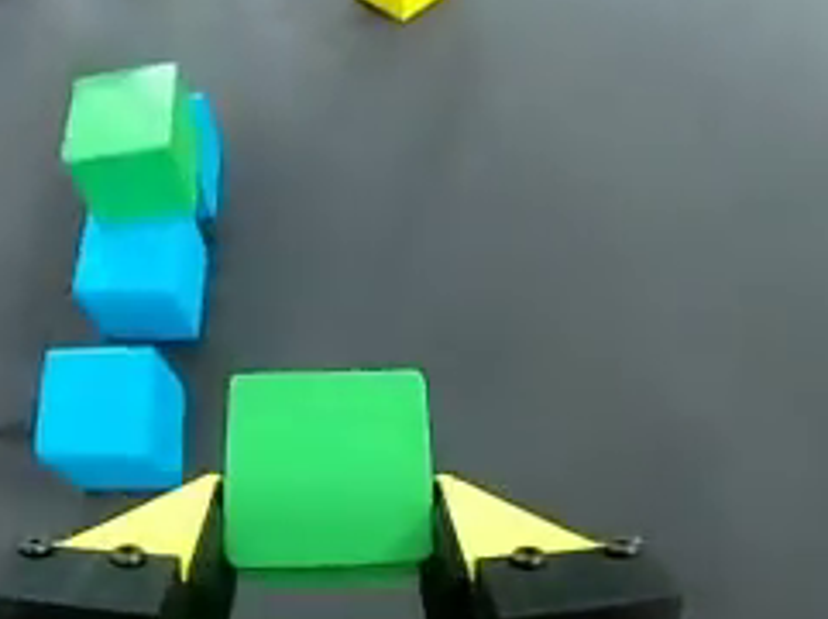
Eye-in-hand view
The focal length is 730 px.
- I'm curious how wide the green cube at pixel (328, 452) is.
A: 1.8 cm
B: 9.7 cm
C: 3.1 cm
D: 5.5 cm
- C
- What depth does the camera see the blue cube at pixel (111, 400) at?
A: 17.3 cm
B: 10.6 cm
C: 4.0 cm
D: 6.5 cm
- A
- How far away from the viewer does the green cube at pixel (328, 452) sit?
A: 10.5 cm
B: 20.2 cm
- A
